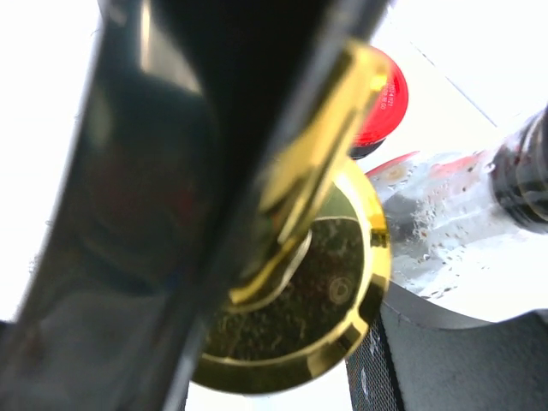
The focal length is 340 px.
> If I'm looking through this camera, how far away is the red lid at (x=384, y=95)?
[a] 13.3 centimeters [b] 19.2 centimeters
[b]
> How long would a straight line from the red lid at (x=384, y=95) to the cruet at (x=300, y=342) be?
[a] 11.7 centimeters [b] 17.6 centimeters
[b]
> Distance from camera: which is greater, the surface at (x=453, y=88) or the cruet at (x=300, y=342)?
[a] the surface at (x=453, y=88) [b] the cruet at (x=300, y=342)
[a]
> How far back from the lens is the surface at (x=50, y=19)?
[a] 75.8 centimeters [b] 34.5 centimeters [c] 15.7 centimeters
[b]
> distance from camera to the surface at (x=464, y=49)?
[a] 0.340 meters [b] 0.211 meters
[a]
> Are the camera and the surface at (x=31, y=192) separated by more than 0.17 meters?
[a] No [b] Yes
[b]
